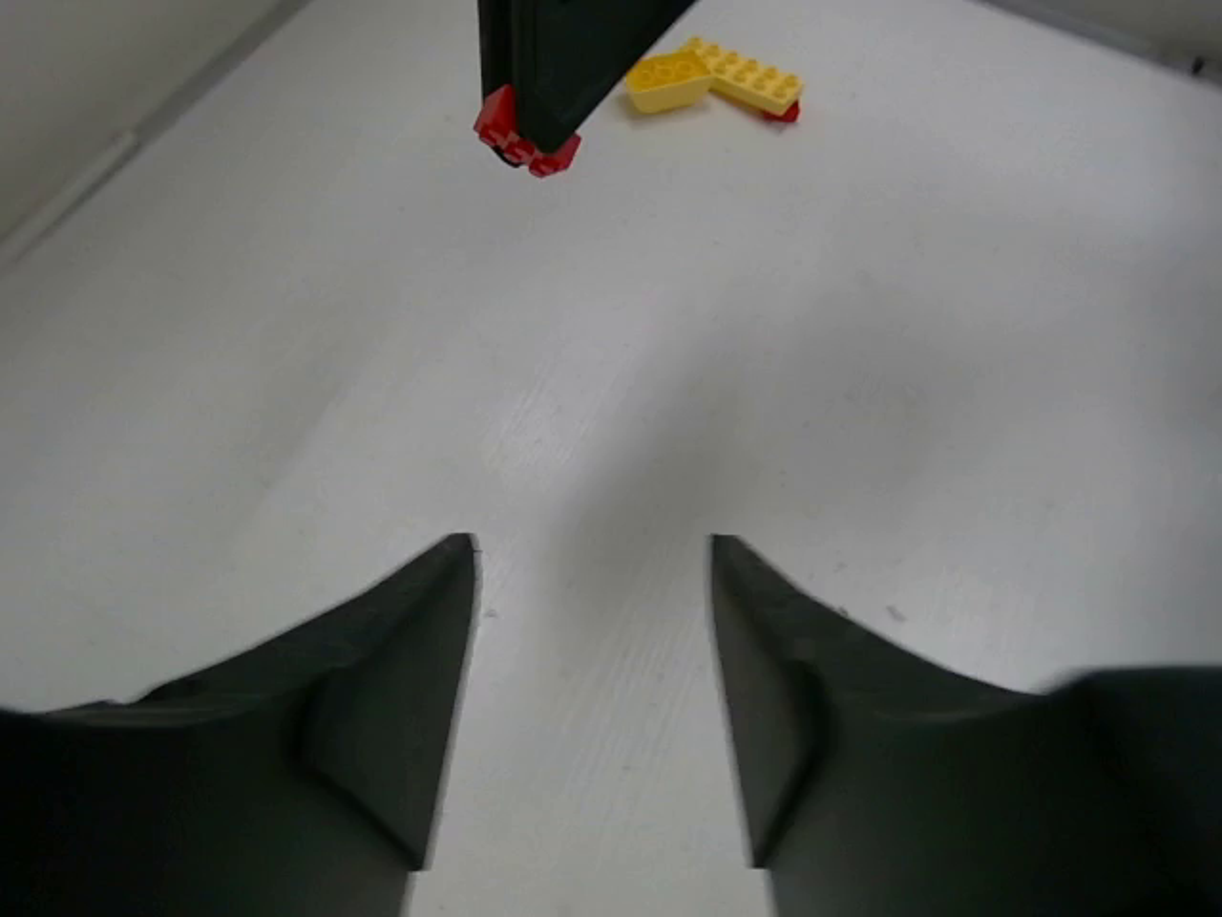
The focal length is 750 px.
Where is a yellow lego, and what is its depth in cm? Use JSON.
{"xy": [669, 81], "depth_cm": 50.9}
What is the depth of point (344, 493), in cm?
37.3
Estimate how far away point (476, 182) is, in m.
0.475
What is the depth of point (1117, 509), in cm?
41.6
